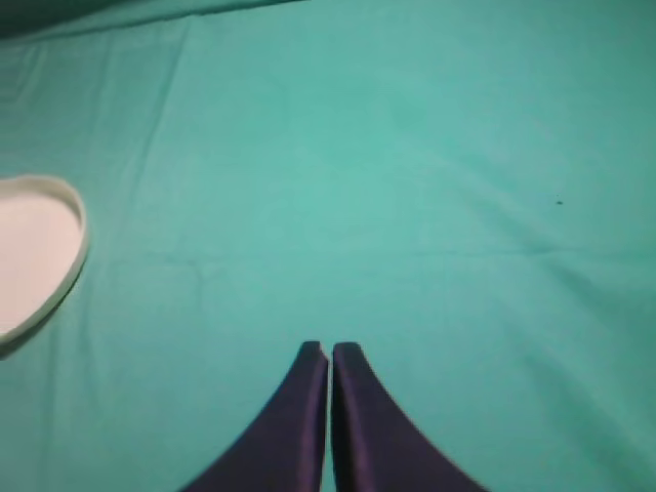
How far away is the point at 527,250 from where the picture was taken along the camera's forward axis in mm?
373

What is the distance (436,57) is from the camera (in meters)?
0.504

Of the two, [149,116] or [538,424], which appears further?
[149,116]

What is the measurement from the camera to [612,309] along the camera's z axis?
1.110 feet

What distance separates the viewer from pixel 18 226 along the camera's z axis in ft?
1.633

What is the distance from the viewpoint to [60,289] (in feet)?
1.423

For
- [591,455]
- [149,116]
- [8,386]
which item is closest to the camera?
[591,455]

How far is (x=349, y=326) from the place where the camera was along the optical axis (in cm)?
37.6

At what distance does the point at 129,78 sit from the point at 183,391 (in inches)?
15.85

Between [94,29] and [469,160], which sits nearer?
[469,160]

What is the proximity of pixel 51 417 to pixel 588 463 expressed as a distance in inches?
14.57

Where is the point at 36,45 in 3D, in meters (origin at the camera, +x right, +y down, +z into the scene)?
(-0.407, -0.252, 0.701)

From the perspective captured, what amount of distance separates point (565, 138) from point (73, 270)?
434 mm

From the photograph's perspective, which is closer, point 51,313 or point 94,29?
point 51,313

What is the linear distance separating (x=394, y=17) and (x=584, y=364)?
40.1 centimetres

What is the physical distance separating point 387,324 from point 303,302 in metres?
0.069

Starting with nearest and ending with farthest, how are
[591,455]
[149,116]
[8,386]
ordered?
[591,455], [8,386], [149,116]

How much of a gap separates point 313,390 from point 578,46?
482 mm

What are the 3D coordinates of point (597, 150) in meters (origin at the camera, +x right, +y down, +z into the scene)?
(0.212, -0.062, 0.404)

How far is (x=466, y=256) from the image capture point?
0.382 meters

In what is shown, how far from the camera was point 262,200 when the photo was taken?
18.10 inches

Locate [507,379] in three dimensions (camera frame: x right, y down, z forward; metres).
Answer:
(0.116, 0.100, 0.331)

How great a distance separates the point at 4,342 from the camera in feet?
1.367
